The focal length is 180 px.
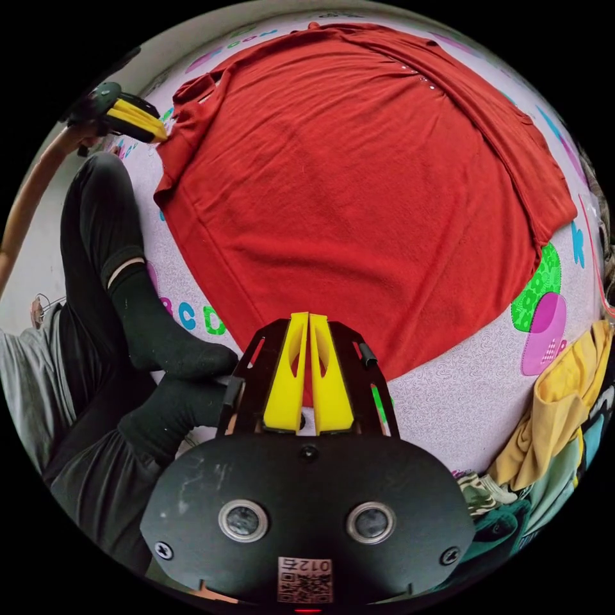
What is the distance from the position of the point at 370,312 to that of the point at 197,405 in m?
0.229

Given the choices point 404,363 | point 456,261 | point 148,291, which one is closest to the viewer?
point 456,261

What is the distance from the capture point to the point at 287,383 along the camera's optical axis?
72 millimetres

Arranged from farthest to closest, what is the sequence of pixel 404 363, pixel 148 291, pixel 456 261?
pixel 148 291
pixel 404 363
pixel 456 261

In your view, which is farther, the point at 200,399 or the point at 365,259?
the point at 200,399

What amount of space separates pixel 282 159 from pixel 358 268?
0.136 meters

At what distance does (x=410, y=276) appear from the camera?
0.142 meters

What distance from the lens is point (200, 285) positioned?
0.199 meters

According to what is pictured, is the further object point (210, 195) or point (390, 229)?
point (210, 195)

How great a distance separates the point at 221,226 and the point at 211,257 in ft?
0.122

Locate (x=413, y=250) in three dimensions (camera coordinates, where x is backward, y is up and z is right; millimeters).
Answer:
(-136, 54, 92)

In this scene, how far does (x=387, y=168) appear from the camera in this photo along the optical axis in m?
0.122

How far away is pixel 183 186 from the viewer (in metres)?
0.175

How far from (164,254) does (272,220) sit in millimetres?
185

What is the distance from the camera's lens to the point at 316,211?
0.488 ft

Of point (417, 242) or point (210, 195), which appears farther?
point (210, 195)

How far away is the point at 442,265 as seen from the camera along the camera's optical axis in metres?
0.131

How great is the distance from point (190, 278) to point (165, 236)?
0.090 meters

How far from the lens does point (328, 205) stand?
14.5 cm

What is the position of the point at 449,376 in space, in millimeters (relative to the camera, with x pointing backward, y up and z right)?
(-156, -70, 156)

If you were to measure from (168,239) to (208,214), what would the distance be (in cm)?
8.9

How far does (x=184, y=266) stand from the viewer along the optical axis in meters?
0.201

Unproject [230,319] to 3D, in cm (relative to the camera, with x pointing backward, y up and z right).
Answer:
(-20.0, -0.8, -9.2)
